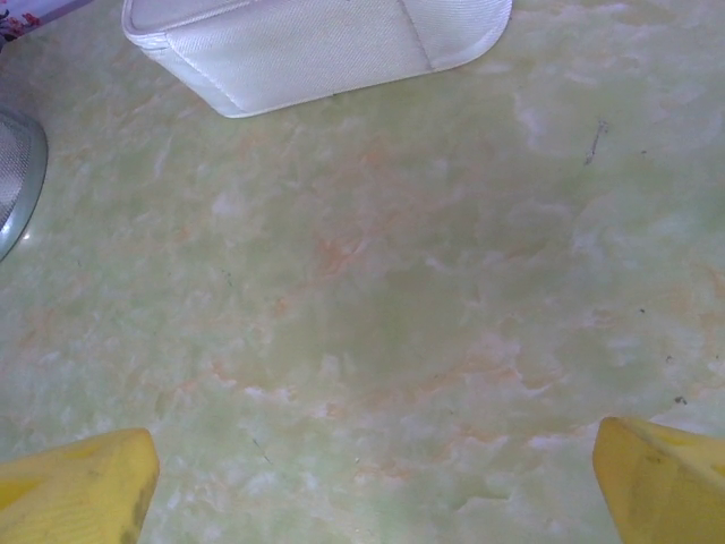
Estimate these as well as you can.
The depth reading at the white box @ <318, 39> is 26.6 cm.
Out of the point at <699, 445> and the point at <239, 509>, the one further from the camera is the point at <239, 509>.
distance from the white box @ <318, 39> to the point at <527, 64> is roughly 12.7 cm
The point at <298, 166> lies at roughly 32.3 cm from the camera.
